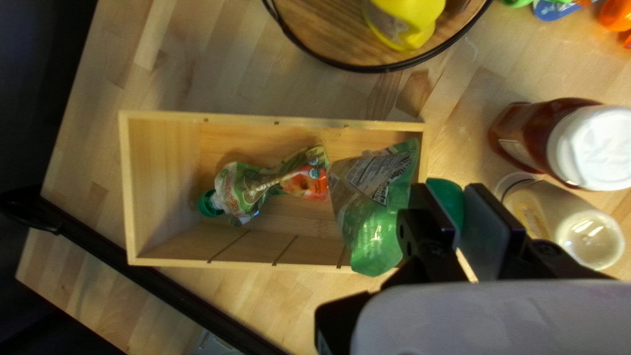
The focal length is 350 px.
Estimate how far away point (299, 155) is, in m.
0.376
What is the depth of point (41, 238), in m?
0.515
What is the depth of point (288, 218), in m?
0.412
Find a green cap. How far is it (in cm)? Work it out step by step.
Pixel: (209, 211)
Endpoints: (204, 193), (214, 216)
Span in the image = √((214 − 204)² + (216 − 193)²) = 25 px
Actual span ≈ 3.1 cm
Depth = focal length × actual span ÷ span in the image = 350 × 3.1 ÷ 25 = 43.4 cm
